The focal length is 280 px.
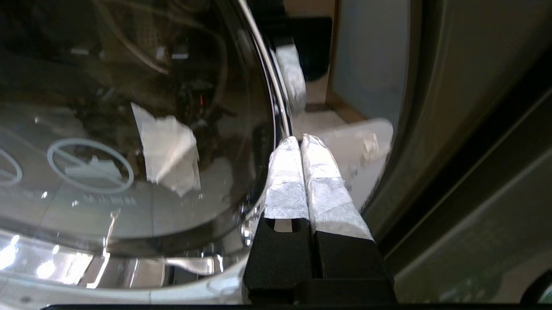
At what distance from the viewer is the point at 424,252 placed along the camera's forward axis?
1.014 feet

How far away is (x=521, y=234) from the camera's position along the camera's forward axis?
0.23m

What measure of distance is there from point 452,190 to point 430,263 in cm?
12.1

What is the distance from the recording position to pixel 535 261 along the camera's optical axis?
24.5 centimetres

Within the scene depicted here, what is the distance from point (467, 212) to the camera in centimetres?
24.7

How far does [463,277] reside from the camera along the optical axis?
30.7cm

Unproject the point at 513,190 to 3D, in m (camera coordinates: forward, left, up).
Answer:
(0.209, -0.179, -0.028)

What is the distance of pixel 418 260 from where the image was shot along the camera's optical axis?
0.32 metres

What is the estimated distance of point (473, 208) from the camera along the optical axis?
0.24 m

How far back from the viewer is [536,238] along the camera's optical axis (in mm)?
228

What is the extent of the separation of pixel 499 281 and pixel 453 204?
0.12m

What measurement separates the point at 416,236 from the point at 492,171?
0.12 meters

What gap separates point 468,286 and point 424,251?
2.74 inches

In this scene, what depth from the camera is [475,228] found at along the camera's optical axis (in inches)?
9.96

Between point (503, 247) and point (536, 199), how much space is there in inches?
2.86

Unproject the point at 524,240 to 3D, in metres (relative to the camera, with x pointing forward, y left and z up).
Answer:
(0.236, -0.212, -0.075)

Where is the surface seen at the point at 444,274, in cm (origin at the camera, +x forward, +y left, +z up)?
(31.9, -19.4, -14.1)
